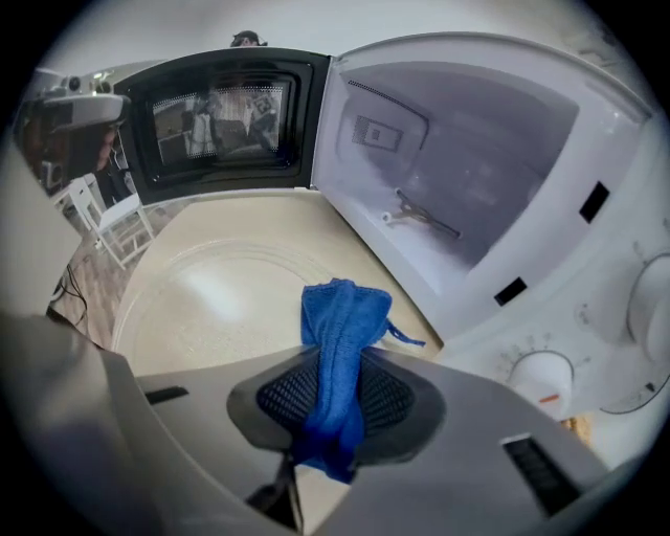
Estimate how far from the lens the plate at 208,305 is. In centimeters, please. Estimated at 12.2 cm.
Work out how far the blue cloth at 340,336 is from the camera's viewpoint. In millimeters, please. Roughly 98 mm.
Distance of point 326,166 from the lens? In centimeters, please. Close to 25.8 cm.
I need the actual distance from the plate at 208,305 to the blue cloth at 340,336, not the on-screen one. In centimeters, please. I'd say 12.5 cm.
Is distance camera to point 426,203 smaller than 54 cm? yes
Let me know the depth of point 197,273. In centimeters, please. It's 13.8 cm away.
